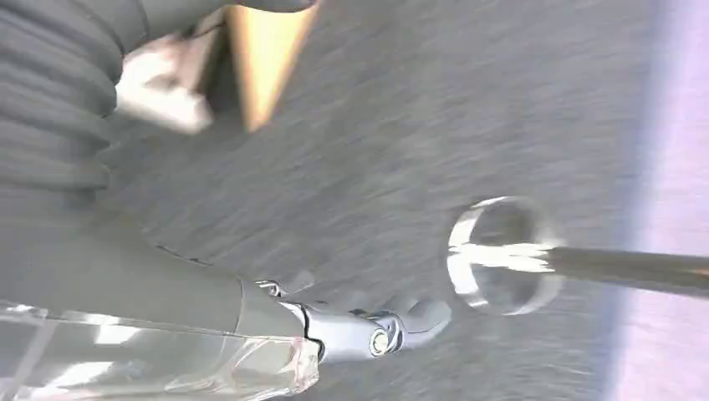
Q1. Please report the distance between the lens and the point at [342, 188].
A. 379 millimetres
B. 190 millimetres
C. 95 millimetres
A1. A. 379 millimetres

